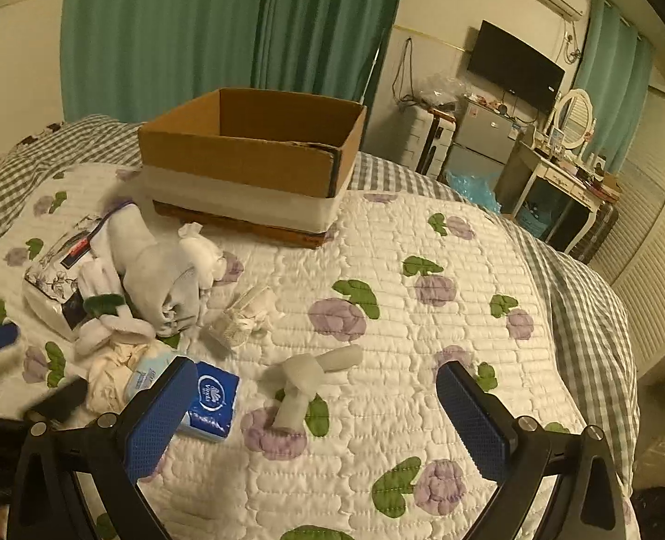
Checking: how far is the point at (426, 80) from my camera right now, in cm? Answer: Roughly 157.3 centimeters from the viewpoint.
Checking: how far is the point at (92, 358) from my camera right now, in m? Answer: About 0.154 meters from the camera.
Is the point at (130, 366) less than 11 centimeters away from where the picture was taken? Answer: No.
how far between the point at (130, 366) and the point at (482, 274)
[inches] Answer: Straight line: 14.4 inches.
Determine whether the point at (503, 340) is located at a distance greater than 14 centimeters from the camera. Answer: Yes.
